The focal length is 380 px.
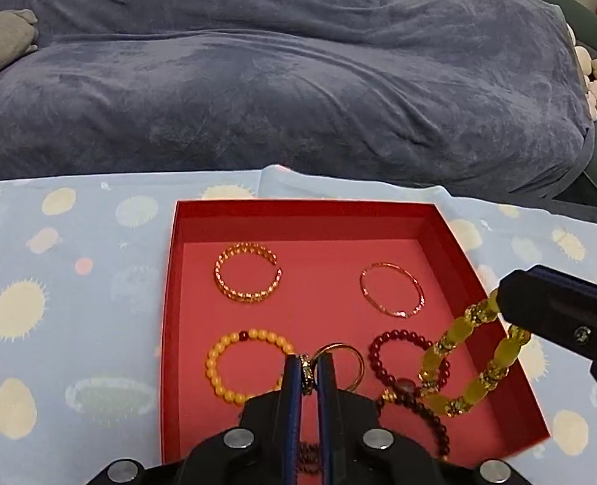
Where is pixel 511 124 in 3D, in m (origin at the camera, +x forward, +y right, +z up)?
(0.895, 0.587, 0.336)

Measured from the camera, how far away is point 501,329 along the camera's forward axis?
0.252 meters

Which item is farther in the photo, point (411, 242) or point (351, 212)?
point (411, 242)

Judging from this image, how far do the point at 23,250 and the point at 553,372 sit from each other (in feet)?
1.735

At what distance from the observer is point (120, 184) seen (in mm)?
392

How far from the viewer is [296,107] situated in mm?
788

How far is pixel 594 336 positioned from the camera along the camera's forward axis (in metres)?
0.077

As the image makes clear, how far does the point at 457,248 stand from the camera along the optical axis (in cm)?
31.3

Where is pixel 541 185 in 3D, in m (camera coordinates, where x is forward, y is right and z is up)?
(1.015, 0.768, 0.195)

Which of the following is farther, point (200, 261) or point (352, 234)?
point (352, 234)

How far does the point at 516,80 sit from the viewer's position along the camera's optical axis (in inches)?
39.69

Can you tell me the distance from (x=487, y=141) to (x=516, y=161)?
5.31 inches

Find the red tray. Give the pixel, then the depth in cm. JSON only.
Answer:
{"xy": [517, 378], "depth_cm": 22.7}

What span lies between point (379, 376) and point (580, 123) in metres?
1.264

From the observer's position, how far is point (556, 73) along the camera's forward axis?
1020 millimetres

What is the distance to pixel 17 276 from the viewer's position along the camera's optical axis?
11.14 inches

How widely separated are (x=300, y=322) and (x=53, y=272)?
0.230 m
